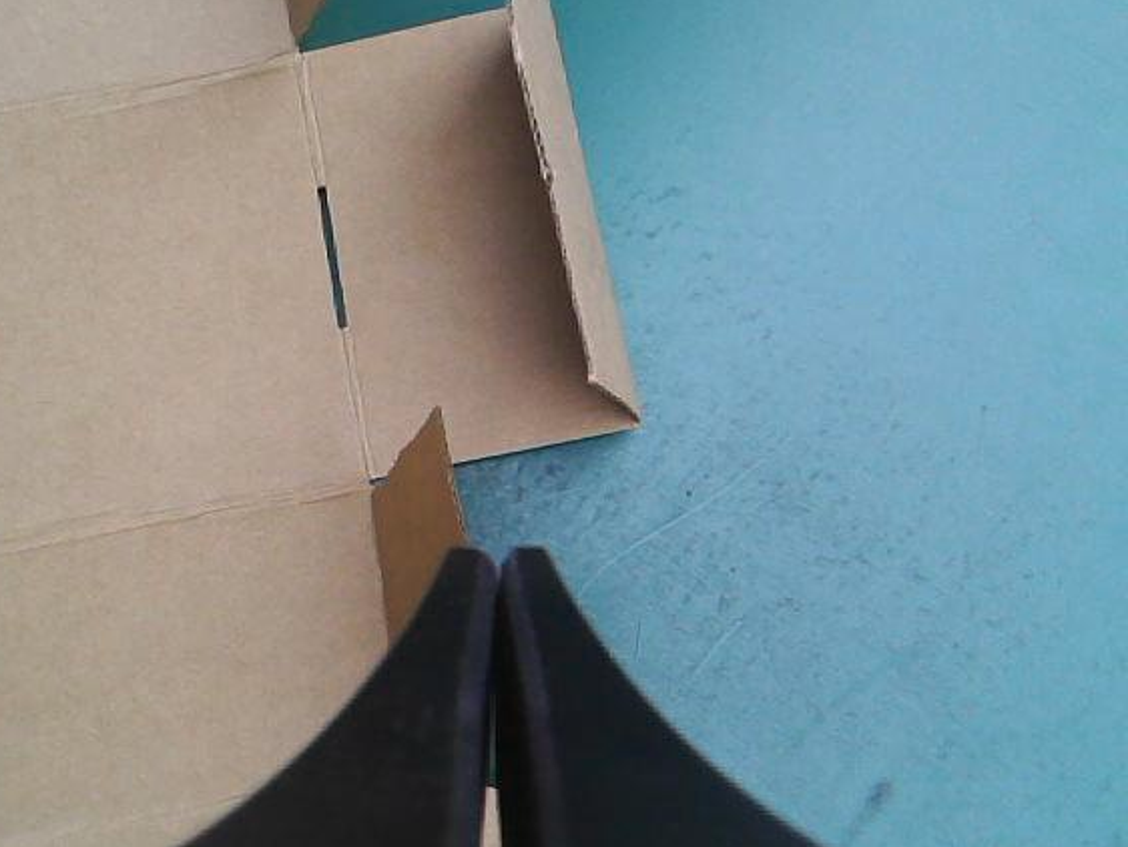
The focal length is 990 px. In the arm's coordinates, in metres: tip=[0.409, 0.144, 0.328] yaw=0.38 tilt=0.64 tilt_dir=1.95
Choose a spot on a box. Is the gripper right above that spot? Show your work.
Box: at (87, 265)
Where the gripper would land: (476, 633)
Offset right in the picture ≈ -0.156 m
Offset up in the picture ≈ 0.137 m
Picture right, in the arm's axes = (cos(yaw), sin(yaw)) = (cos(0.38), sin(0.38)) = (0.929, 0.371)
Picture up, in the arm's axes = (-sin(yaw), cos(yaw)) = (-0.371, 0.929)
Move = offset right · picture right + offset up · picture up = -0.156 · (0.929, 0.371) + 0.137 · (-0.371, 0.929) = (-0.196, 0.069) m
New position = tip + move = (0.409, 0.144) + (-0.196, 0.069) = (0.213, 0.213) m
Distance to move = √((-0.196)² + 0.069²) = 0.208 m
Lined up (within 0.02 m)? 0.208 ≥ 0.02, so no
